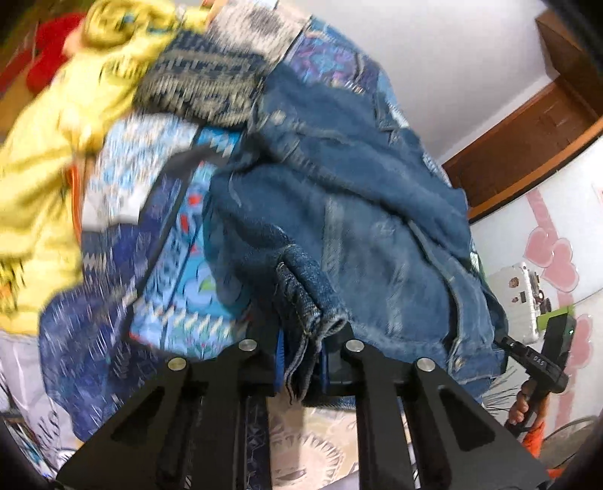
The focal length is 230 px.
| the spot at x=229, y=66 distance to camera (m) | 0.288 |
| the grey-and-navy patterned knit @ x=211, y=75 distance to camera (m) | 0.256 |
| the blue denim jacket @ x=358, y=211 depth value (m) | 0.226 |
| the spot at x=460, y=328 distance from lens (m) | 0.165 |
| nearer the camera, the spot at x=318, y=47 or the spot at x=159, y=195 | spot at x=159, y=195 |
